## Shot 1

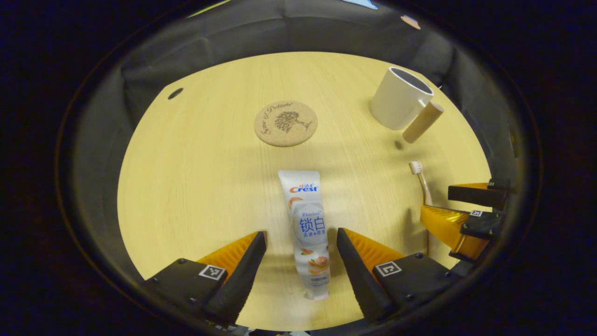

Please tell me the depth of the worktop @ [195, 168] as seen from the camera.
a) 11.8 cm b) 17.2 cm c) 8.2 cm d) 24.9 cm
b) 17.2 cm
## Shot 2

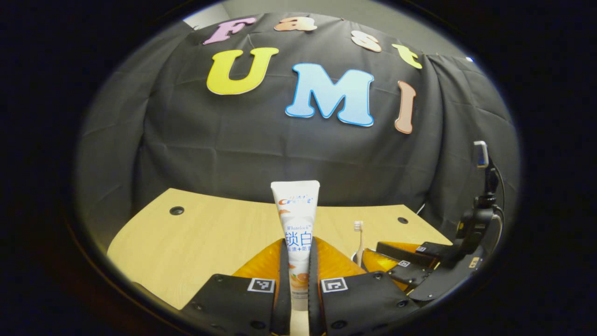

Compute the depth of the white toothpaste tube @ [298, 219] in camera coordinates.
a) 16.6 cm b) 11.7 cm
b) 11.7 cm
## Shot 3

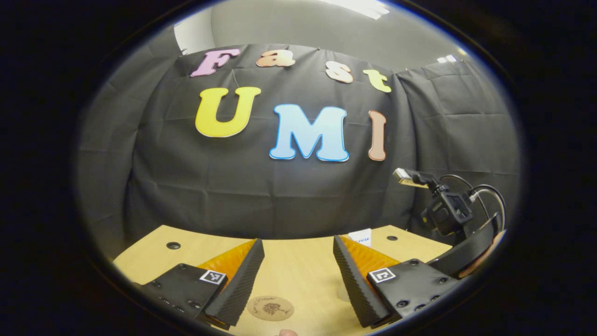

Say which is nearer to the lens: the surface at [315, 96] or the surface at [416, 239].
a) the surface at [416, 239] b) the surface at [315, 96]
a) the surface at [416, 239]
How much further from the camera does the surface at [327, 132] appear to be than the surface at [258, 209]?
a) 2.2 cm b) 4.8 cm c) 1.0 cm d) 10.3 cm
d) 10.3 cm
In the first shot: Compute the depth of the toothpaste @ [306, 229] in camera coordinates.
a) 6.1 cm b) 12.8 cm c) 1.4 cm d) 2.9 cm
b) 12.8 cm
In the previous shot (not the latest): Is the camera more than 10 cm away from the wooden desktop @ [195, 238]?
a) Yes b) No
a) Yes
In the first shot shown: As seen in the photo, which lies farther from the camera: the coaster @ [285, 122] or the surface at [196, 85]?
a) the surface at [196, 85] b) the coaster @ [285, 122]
a) the surface at [196, 85]
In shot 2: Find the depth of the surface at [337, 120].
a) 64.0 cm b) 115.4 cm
a) 64.0 cm
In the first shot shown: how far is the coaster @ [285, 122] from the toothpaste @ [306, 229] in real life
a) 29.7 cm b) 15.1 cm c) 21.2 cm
b) 15.1 cm
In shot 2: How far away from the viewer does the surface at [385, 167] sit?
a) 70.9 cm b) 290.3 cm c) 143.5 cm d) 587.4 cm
a) 70.9 cm
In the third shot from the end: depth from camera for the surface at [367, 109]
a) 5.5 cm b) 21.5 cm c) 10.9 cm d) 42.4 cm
b) 21.5 cm
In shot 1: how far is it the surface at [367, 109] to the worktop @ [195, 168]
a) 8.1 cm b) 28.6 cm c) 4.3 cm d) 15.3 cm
b) 28.6 cm
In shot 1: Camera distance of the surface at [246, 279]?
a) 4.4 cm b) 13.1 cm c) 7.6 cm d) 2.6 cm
c) 7.6 cm
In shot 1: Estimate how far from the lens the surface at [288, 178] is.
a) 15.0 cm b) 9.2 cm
a) 15.0 cm
